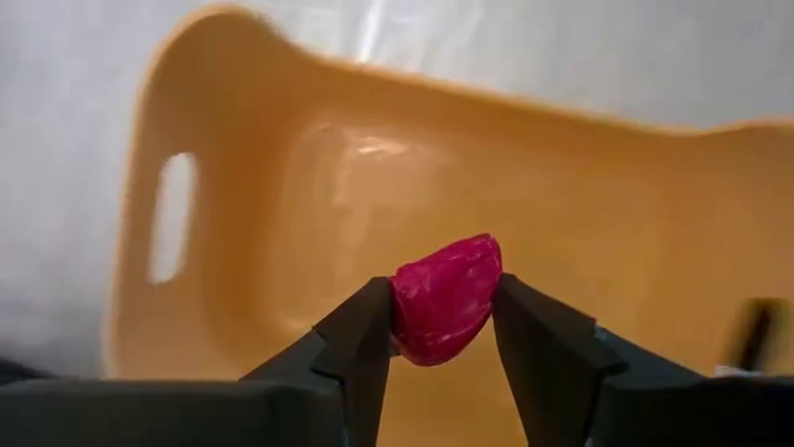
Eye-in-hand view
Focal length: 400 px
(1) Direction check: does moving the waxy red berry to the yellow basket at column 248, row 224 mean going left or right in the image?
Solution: left
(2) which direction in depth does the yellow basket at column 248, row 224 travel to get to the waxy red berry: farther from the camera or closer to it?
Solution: closer
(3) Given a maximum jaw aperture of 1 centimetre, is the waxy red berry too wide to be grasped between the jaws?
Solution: yes
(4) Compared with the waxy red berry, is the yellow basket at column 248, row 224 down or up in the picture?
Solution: up
